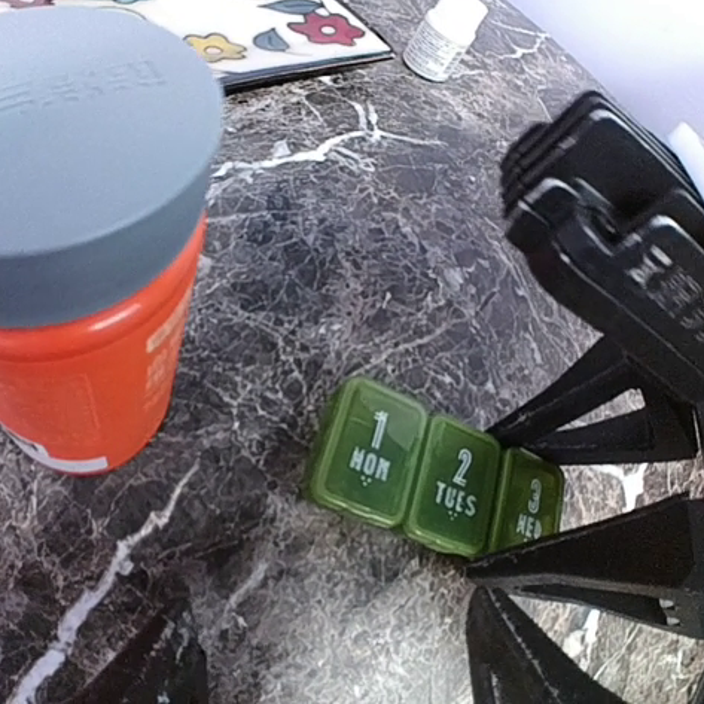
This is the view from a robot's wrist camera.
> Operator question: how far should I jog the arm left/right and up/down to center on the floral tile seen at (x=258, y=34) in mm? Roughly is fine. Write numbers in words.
left forty-one millimetres / up one hundred forty-five millimetres
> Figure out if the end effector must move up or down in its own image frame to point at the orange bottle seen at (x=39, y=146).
up
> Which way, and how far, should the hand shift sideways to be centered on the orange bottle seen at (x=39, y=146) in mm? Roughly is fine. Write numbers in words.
left thirty-six millimetres
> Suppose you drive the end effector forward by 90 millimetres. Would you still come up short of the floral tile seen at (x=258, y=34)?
yes
